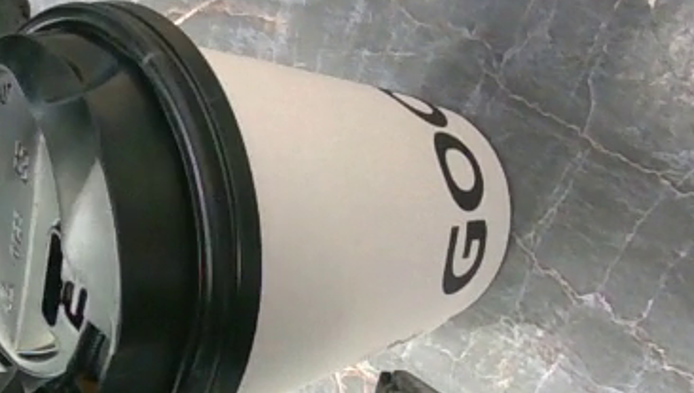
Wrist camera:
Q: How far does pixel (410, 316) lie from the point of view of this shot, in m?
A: 0.179 m.
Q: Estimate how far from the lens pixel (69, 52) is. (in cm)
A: 13.1 cm.
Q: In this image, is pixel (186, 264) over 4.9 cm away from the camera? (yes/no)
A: Yes.
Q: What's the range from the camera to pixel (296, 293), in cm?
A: 13.7 cm.
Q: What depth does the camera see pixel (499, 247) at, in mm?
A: 211 mm.
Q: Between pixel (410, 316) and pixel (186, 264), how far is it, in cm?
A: 7.0 cm.
